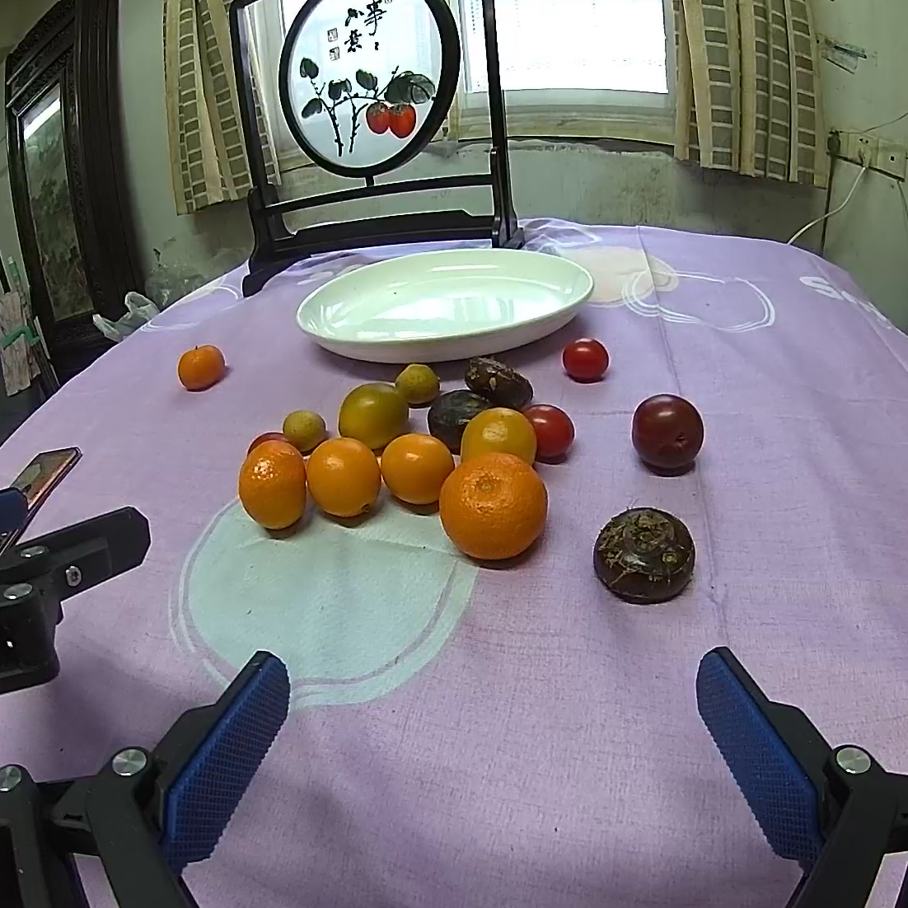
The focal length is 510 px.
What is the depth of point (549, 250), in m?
0.552
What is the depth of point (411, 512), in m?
0.247
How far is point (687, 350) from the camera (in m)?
0.348
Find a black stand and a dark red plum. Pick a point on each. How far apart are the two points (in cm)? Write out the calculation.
Black stand: at (366, 82), depth ~ 42.7 cm
Dark red plum: at (668, 432), depth ~ 24.0 cm
Difference in the image plane ~ 52.7 cm
Depth difference = 42.7 - 24.0 = 18.7 cm
Distance = sqrt(difference in the image plane**2 + depth difference**2) = sqrt(52.7**2 + 18.7**2) = 55.9 cm
